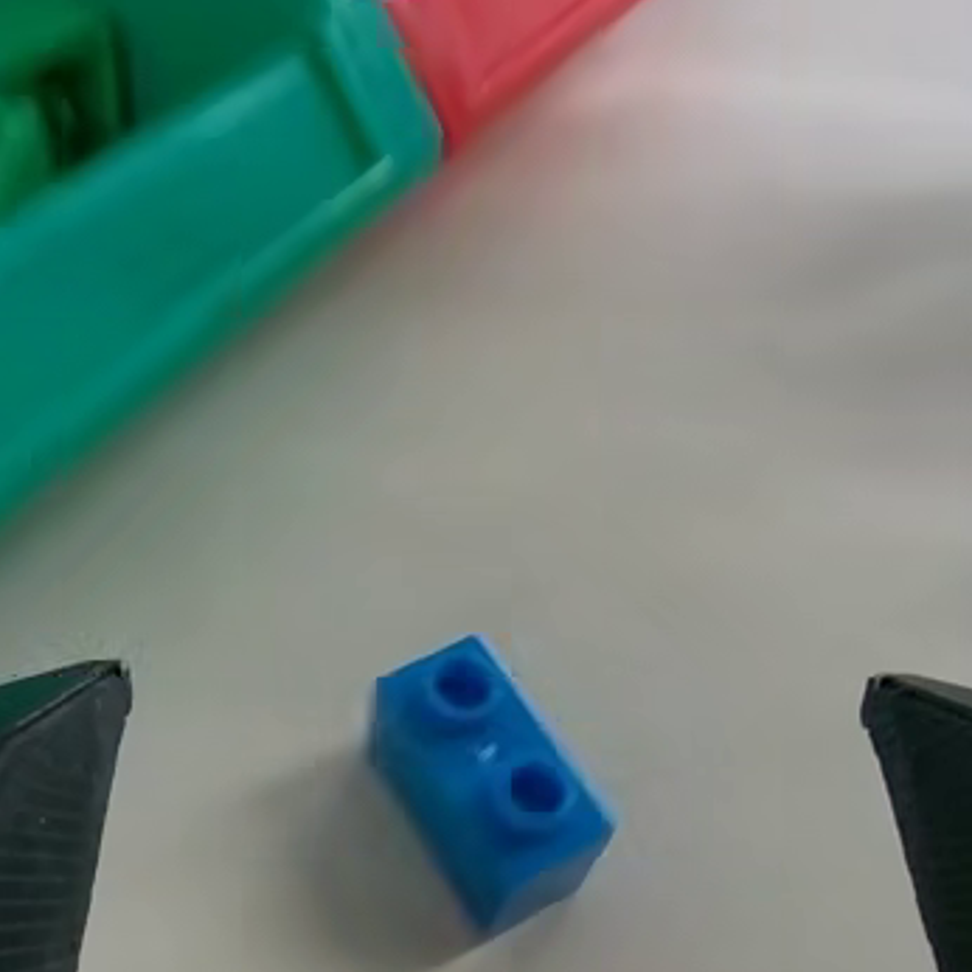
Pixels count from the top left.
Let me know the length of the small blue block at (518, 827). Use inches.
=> 1.4 in
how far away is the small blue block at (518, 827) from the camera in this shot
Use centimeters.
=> 13.6 cm
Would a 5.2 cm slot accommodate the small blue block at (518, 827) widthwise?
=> Yep
